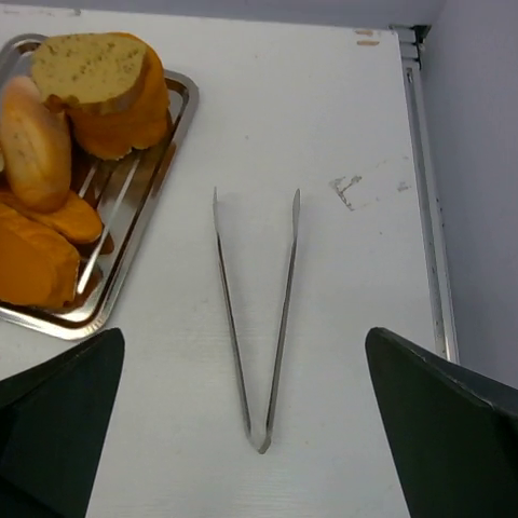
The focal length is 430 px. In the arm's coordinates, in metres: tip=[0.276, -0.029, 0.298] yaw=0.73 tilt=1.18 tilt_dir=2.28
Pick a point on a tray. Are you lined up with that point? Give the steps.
Tray: at (123, 188)
Where the gripper would land, going straight down: (232, 370)
Error right in the picture ≈ -0.128 m
Error up in the picture ≈ 0.202 m
Picture right, in the arm's axes = (cos(yaw), sin(yaw)) = (cos(0.73), sin(0.73)) = (0.745, 0.667)
Picture up, in the arm's axes = (-sin(yaw), cos(yaw)) = (-0.667, 0.745)
Move = error right · picture right + error up · picture up = -0.128 · (0.745, 0.667) + 0.202 · (-0.667, 0.745) = (-0.230, 0.065) m
New position = tip + move = (0.276, -0.029) + (-0.230, 0.065) = (0.046, 0.036) m
Length of the move = √((-0.230)² + 0.065²) = 0.239 m
Lined up (within 0.02 m)? 0.239 ≥ 0.02, so no
